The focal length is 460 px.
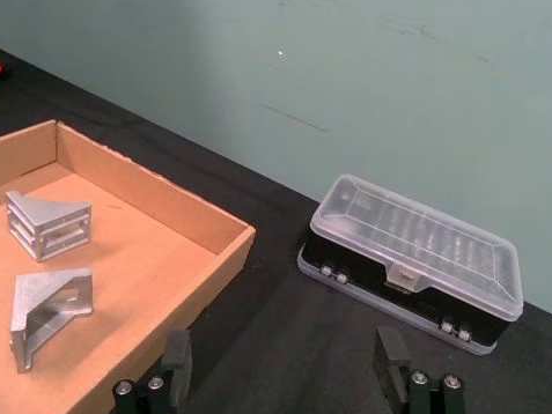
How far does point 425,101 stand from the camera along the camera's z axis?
0.618m

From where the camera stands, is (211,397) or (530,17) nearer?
(211,397)

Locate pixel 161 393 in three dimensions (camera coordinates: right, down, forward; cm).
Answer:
(-3.3, 5.4, 13.2)

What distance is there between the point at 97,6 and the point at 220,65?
26.7cm

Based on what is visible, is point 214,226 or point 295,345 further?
point 214,226

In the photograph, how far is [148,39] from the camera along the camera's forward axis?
0.762 metres

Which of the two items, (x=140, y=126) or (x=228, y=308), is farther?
(x=140, y=126)

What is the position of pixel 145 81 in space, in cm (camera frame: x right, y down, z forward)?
(-23.8, -22.8, 80.4)

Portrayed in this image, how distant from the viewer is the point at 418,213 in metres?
0.384

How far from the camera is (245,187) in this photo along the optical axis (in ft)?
1.430

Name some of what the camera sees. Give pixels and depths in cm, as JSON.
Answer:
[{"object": "box", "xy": [170, 211], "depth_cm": 35.6}, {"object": "angle irons", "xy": [48, 223], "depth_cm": 28.8}]

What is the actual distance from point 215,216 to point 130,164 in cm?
8.3

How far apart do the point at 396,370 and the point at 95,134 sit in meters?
0.386

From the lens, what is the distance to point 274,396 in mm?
272

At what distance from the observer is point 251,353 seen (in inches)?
11.48

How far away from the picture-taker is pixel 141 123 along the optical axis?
482 millimetres

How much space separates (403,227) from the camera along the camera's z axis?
1.194ft

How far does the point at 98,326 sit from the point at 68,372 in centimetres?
3.4
